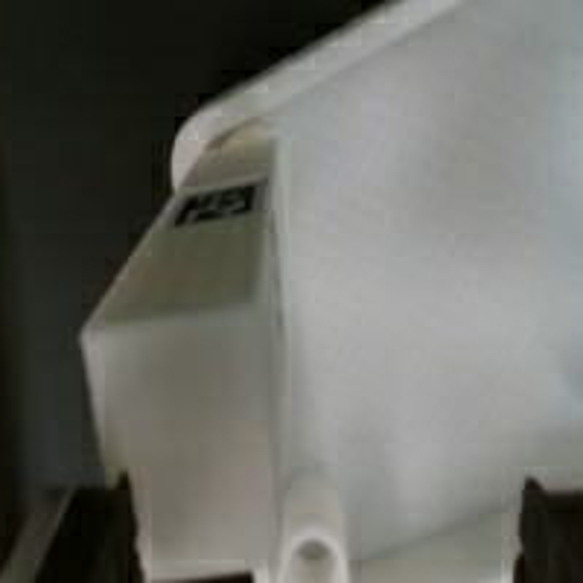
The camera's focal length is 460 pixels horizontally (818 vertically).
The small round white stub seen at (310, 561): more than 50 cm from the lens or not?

No.

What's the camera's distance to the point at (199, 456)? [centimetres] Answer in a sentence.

I'd say 9 cm.

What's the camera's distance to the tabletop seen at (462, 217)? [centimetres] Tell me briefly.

21 cm, roughly.

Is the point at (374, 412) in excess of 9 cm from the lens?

Yes.

